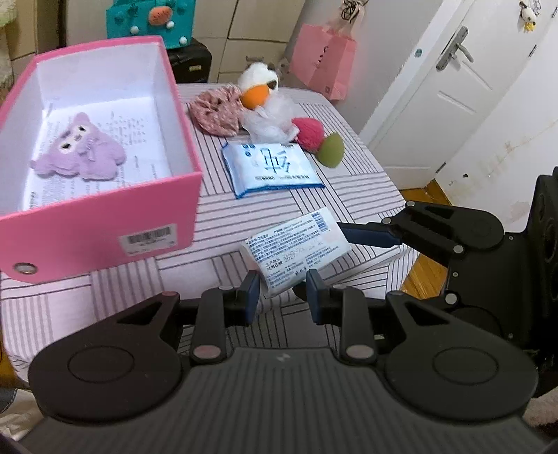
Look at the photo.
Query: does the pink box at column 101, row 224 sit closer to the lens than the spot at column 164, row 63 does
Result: Yes
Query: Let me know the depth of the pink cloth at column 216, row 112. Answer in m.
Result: 0.340 metres
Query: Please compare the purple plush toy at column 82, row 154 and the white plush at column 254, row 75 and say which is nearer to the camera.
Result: The purple plush toy
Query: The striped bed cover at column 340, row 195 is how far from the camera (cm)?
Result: 37.1 centimetres
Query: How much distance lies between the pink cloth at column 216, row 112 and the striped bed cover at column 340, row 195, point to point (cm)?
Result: 21.3 centimetres
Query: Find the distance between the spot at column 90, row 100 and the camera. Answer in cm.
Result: 29.8 centimetres
